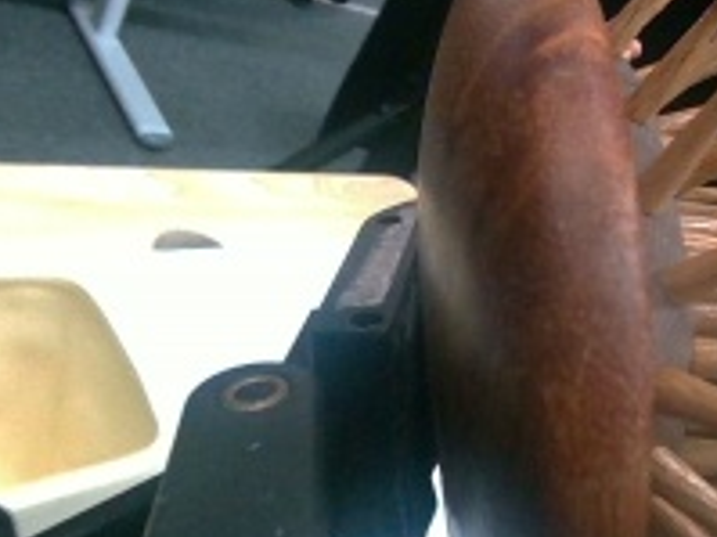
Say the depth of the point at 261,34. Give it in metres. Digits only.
2.180
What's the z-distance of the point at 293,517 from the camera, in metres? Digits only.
0.063
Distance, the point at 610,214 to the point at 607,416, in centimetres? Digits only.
1.7
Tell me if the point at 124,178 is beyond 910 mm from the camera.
No
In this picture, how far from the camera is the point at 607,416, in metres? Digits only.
0.062
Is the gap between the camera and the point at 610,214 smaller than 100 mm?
Yes
